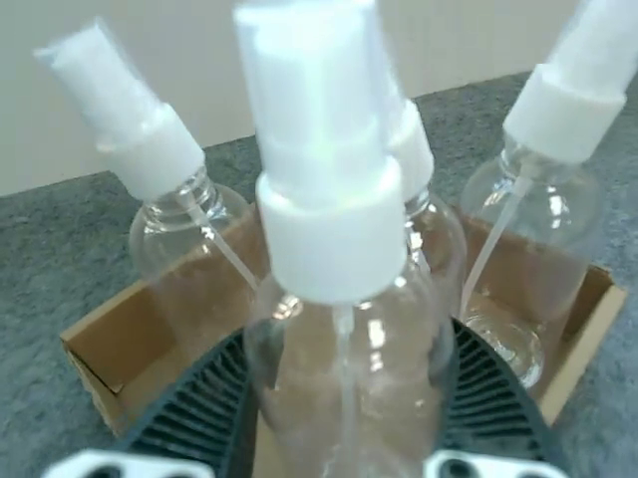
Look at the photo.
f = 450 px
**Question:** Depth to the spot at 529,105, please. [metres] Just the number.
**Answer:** 0.110

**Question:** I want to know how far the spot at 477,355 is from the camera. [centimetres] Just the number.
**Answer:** 9.8

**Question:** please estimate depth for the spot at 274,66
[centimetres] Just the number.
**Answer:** 6.1

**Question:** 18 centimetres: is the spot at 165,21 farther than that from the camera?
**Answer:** yes

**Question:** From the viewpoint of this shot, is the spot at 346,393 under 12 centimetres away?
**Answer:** yes

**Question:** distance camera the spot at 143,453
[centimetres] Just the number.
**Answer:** 7.5

